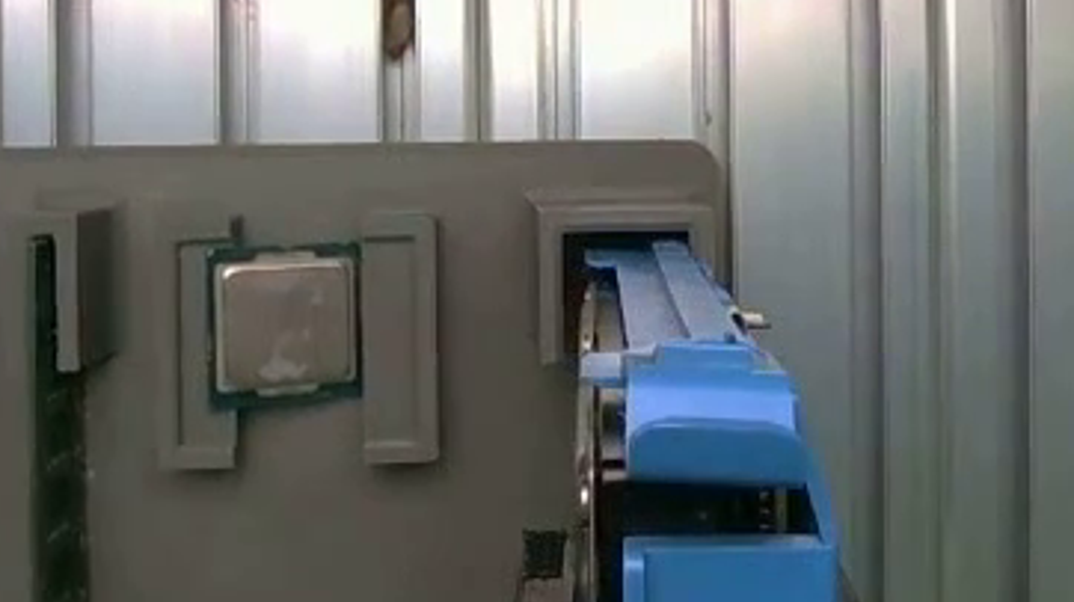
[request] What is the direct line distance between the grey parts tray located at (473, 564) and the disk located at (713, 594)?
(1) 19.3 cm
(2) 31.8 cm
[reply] (1)
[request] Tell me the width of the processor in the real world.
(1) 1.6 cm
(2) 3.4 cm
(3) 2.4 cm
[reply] (2)
